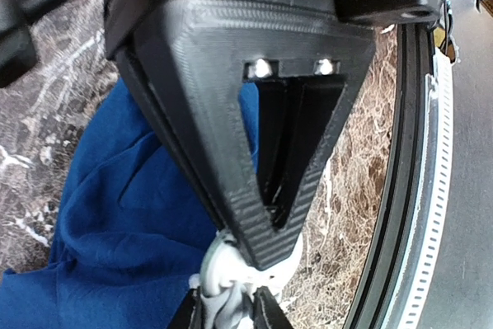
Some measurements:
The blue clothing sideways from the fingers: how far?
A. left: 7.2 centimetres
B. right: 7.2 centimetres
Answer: A
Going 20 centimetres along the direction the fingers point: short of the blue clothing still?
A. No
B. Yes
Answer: A
